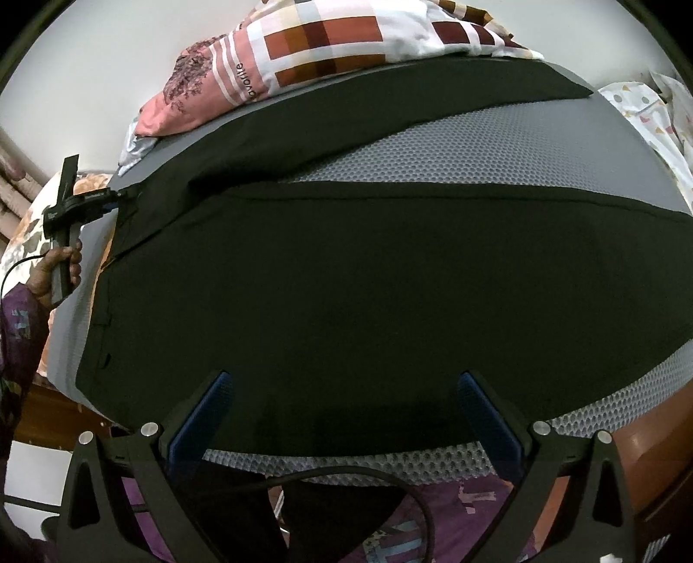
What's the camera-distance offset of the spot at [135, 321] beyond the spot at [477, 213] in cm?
3.7 cm
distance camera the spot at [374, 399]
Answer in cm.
13.4 cm
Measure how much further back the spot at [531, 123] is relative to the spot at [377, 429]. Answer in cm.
6.8 cm
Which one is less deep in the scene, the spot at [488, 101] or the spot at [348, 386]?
the spot at [348, 386]
